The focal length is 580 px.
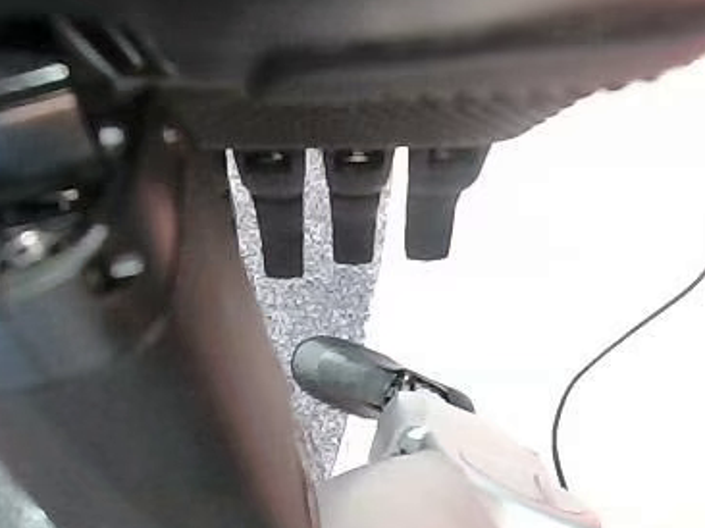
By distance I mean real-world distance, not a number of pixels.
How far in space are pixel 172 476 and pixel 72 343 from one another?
23 mm

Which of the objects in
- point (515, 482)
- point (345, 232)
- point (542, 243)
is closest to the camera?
point (345, 232)

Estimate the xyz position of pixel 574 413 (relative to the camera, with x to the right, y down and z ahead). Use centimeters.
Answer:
(22.3, 15.1, 60.5)

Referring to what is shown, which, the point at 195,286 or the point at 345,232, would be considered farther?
the point at 345,232

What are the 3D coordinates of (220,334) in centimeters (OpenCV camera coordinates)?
(-1.5, 0.8, 6.2)

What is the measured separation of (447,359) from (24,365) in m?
0.593

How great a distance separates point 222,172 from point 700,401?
2.179ft

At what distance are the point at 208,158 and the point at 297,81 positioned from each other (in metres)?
0.019

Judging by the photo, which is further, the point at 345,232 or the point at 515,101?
the point at 345,232

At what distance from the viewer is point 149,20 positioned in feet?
0.155

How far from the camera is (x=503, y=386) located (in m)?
0.612

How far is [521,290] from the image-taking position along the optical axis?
24.91 inches

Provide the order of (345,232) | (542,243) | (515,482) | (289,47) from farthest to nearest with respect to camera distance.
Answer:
1. (542,243)
2. (515,482)
3. (345,232)
4. (289,47)

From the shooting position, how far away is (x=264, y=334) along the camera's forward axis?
0.077m

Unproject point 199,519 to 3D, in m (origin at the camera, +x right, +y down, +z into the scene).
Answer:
(-0.019, 0.032, 0.069)

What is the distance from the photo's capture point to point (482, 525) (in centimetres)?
16.0

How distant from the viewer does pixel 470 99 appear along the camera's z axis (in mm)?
60

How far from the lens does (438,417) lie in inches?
13.79

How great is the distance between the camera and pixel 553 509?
0.288 metres

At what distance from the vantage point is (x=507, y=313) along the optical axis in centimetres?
62.8

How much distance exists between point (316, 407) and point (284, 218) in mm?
450

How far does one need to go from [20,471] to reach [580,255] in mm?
642
